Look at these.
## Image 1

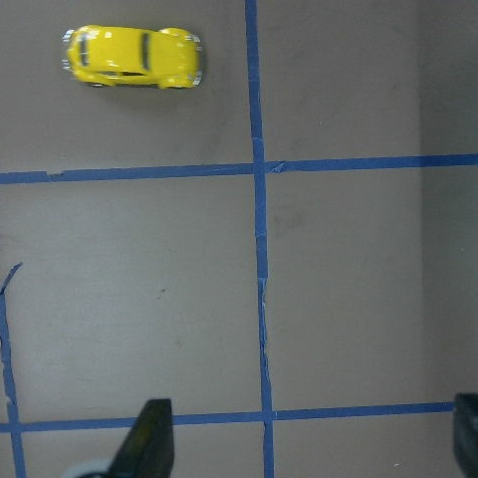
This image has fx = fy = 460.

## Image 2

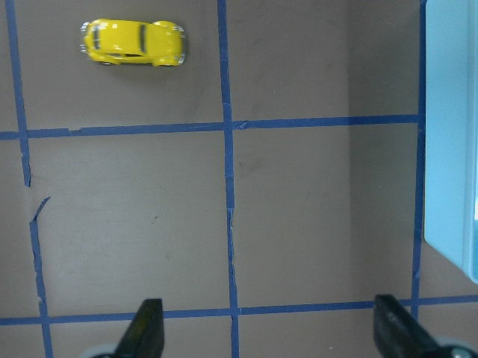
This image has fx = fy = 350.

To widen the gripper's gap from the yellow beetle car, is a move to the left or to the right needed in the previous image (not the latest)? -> Right
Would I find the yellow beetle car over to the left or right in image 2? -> Left
